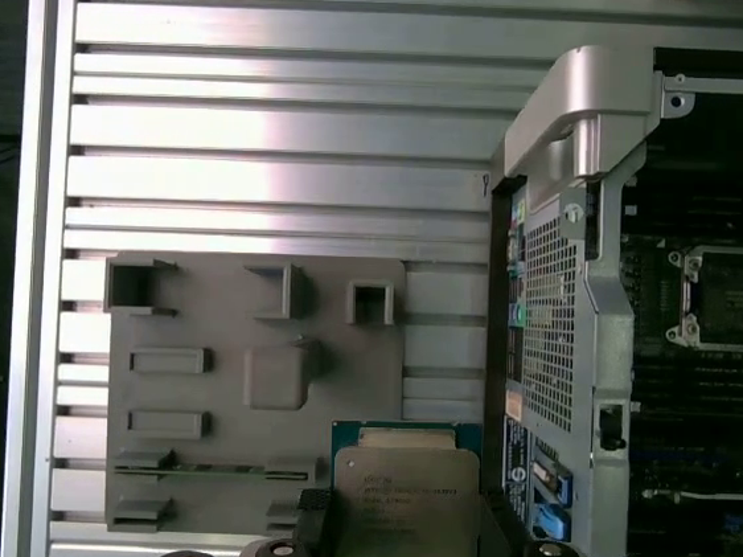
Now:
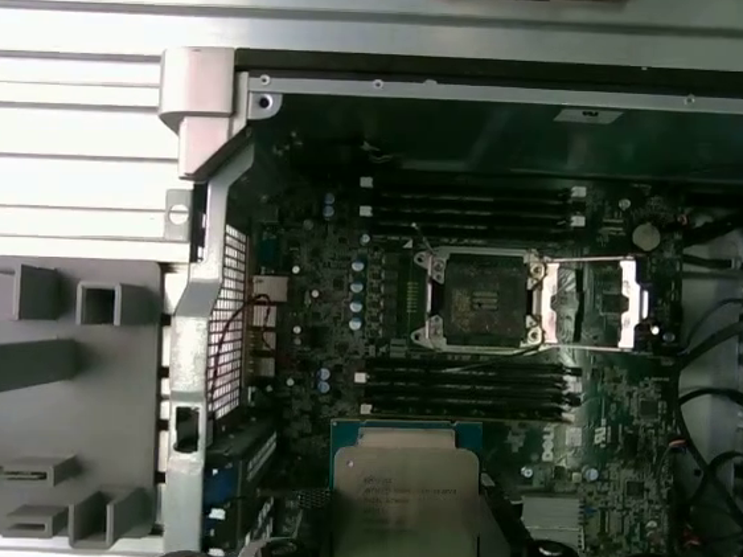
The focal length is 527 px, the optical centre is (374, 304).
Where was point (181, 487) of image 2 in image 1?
[607, 484]
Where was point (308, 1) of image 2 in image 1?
[544, 2]
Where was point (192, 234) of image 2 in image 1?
[587, 232]
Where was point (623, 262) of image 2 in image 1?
out of view
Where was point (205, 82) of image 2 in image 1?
[623, 81]
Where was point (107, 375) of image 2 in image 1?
[353, 375]
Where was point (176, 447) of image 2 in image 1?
[601, 444]
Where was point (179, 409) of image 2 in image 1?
[605, 406]
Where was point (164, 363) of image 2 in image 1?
[412, 363]
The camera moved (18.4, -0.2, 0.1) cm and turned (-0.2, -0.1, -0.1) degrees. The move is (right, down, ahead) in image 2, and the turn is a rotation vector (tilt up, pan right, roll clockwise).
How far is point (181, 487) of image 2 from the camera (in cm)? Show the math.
In image 1: (607, 484)
Lens distortion: small
With the camera's turn undone = (607, 484) rotated by (0.2, 0.1, 0.1) degrees = (608, 482)
Parallax in x = 608 - 181 = 427 px
Pixels from centre = 608 - 374 = 234 px
Depth = (focal length * move right - pixels from centre * move ahead) / parallax = (527 * 18.4 - 234 * 0.1) / 427 = (9696.8 - 23.4) / 427 = 9673.4 / 427 = 22.7 cm
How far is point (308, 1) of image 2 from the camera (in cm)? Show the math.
In image 1: (544, 2)
Lens distortion: small
With the camera's turn undone = (544, 2) rotated by (0.2, 0.1, 0.1) degrees = (546, 0)
Parallax in x = 546 - 308 = 238 px
Pixels from centre = 546 - 374 = 172 px
Depth = (focal length * move right - pixels from centre * move ahead) / parallax = (527 * 18.4 - 172 * 0.1) / 238 = (9696.8 - 17.2) / 238 = 9679.6 / 238 = 40.7 cm
